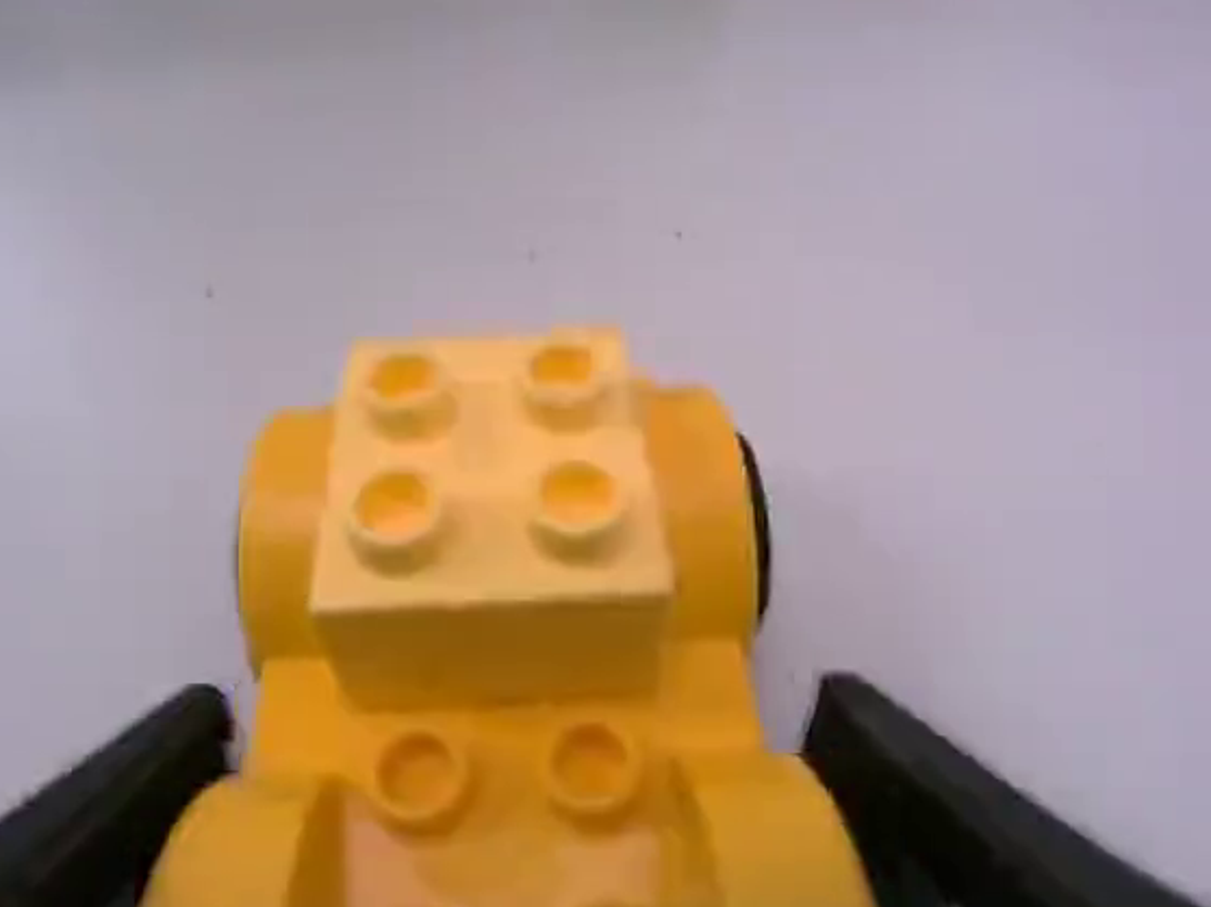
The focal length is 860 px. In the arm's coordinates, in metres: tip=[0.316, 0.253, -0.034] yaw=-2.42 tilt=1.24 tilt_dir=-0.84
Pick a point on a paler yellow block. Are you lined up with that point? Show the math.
Paler yellow block: at (489, 515)
Spot straight below the gripper: (525, 727)
Offset right in the picture ≈ -0.002 m
Offset up in the picture ≈ 0.007 m
Picture right, in the arm's axes = (cos(yaw), sin(yaw)) = (cos(-2.42), sin(-2.42)) = (-0.751, -0.661)
Picture up, in the arm's axes = (-sin(yaw), cos(yaw)) = (0.661, -0.751)
Move = offset right × picture right + offset up × picture up = -0.002 × (-0.751, -0.661) + 0.007 × (0.661, -0.751) = (0.006, -0.004) m
Goal = tip + move = (0.316, 0.253) + (0.006, -0.004) = (0.322, 0.249) m
Length of the move = √(0.006² + (-0.004)²) = 0.007 m
Lined up (within 0.02 m)? 0.007 < 0.02, so yes
